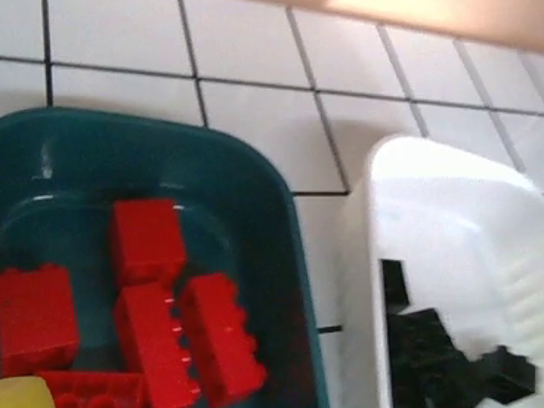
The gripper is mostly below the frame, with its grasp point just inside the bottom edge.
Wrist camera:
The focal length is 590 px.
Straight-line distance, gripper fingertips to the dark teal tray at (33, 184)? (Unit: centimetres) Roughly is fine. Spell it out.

Twenty-seven centimetres.

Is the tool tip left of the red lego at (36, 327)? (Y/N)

N.

